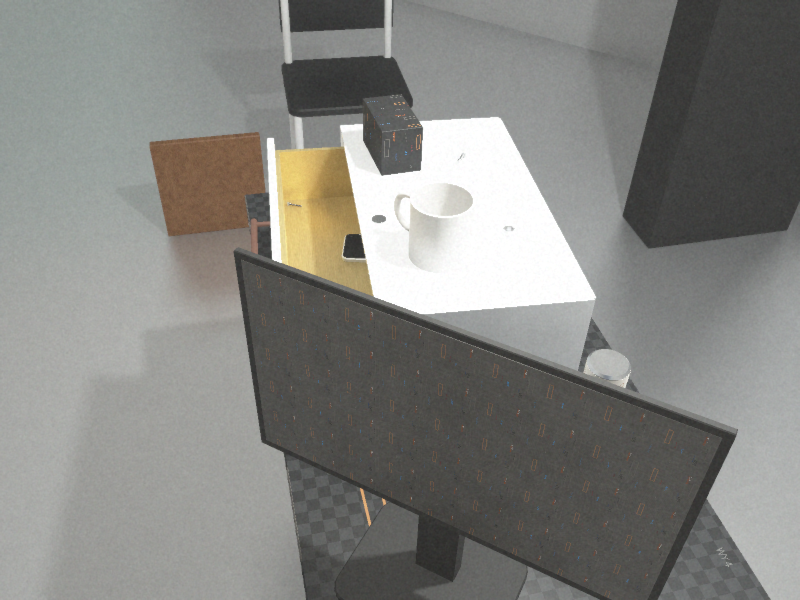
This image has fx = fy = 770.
Estimate the distance between the camera and the box at <392, 134>. (Unit: centimeters) Roughly is fine. Say it as you would aloud.
One hundred twenty centimetres
If I'm looking through this camera, how far away is the monitor at <471, 448> in centimeters? Roughly is fine. Say it as you would aloud.
Eighty centimetres
From the viewpoint of this shot, is the mug at <438, 234> under 50 centimetres away?
No
Checking: how far is the surface at <733, 554> from my camera right now in centimeters? Roughly is fine. Say it as you would aloud.
One hundred five centimetres
Let me know the depth of the surface at <693, 101>. (Unit: centimeters) Roughly is fine. Say it as you would aloud.
Two hundred forty-five centimetres
